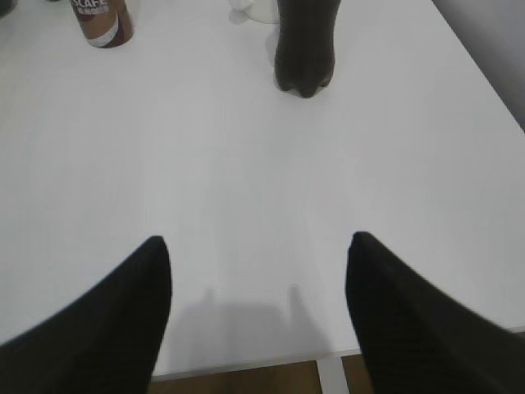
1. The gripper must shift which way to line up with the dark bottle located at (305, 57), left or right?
right
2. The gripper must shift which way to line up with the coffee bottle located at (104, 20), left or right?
left
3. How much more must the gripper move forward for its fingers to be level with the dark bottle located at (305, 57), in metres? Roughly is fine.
That'd be 0.28m.
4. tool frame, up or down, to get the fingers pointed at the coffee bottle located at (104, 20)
Go up.
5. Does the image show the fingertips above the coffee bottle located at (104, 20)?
No.
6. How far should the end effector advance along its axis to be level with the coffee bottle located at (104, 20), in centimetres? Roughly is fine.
Roughly 35cm ahead of the tips.
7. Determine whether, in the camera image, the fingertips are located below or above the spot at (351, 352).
The fingertips appear above the spot at (351, 352) in the camera image.
